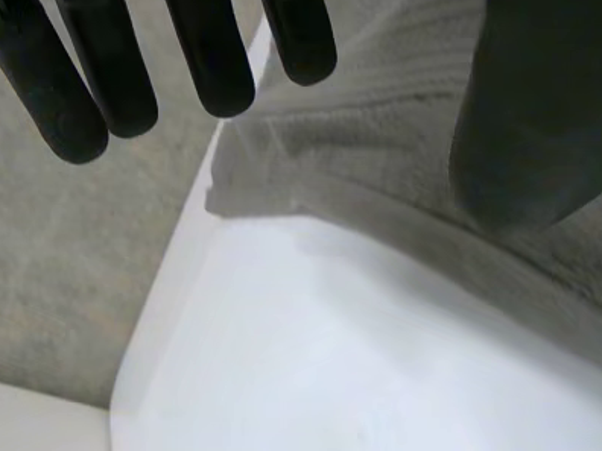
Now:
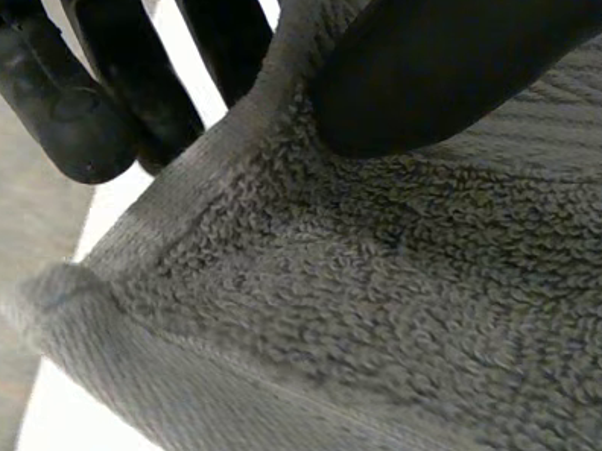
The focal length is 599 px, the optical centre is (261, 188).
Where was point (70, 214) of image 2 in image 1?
[179, 177]
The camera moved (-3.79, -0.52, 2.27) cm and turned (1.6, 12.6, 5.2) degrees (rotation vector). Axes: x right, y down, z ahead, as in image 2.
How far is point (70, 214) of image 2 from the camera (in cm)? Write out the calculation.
In image 1: (179, 177)
Lens distortion: small
Without the rotation = (179, 177) rotated by (-1.6, -12.6, -5.2) degrees = (39, 208)
Disparity in x = 39 - 70 = -31 px
Pixels from centre = 39 - 261 = -222 px
Depth = (focal length * move right - pixels from centre * move ahead) / disparity = (599 * (-3.79) - (-222) * 2.27) / (-31) = (-2270.21 - (-503.94)) / (-31) = -1766.27 / (-31) = 57.0 cm
